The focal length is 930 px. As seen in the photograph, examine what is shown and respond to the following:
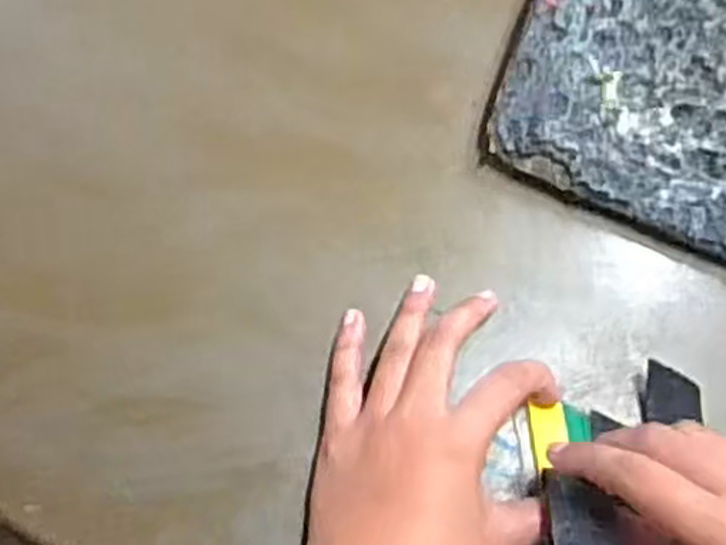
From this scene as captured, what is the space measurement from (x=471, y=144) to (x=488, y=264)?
0.067 meters

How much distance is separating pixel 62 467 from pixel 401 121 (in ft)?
0.786

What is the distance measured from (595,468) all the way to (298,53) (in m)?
0.276

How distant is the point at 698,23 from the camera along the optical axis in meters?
0.477

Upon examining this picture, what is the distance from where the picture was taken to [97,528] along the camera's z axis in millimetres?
401

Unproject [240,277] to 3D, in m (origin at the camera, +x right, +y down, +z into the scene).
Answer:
(-0.061, 0.002, 0.462)

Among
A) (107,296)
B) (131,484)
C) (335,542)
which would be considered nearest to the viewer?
(335,542)

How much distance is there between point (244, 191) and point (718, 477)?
0.868 feet

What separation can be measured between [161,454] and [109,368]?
5.0 cm

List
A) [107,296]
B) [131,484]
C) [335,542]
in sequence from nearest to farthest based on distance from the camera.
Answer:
1. [335,542]
2. [131,484]
3. [107,296]

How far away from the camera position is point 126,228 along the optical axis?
1.557 ft

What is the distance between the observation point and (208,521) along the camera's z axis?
408mm

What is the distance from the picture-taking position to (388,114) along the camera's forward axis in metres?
0.494

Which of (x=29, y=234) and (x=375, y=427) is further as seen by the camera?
(x=29, y=234)

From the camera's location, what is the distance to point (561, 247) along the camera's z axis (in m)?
0.462

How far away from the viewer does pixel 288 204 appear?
1.562 feet

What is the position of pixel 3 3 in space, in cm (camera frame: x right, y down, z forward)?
(-19.9, -14.9, 51.5)

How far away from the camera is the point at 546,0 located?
1.583 ft

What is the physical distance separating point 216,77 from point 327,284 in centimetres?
13.6

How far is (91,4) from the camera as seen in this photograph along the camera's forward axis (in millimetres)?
519

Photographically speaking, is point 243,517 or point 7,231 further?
point 7,231

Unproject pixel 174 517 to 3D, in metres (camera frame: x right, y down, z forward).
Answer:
(-0.082, 0.107, 0.408)

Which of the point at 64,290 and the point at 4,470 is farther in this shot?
the point at 64,290
